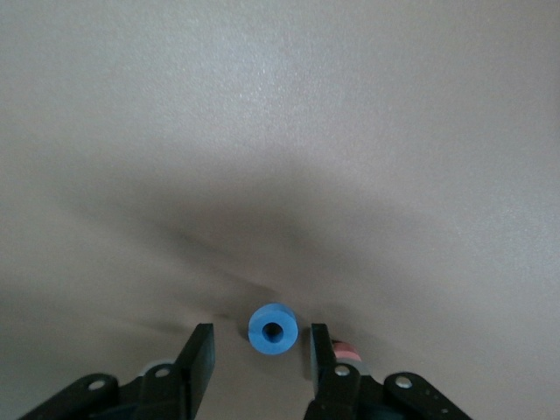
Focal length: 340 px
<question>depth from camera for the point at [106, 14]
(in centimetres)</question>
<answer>Its depth is about 14.1 cm.</answer>
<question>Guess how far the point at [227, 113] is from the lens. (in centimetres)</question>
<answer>Somewhere near 15.2 cm.</answer>
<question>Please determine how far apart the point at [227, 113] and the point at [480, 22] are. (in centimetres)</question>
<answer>I get 12.2 cm.</answer>
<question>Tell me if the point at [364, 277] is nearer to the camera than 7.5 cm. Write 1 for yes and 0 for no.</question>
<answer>0</answer>
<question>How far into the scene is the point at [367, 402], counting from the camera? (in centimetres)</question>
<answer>Roughly 10.5 cm from the viewpoint.</answer>
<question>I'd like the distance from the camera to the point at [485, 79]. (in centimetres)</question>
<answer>It's roughly 15.8 cm from the lens.</answer>
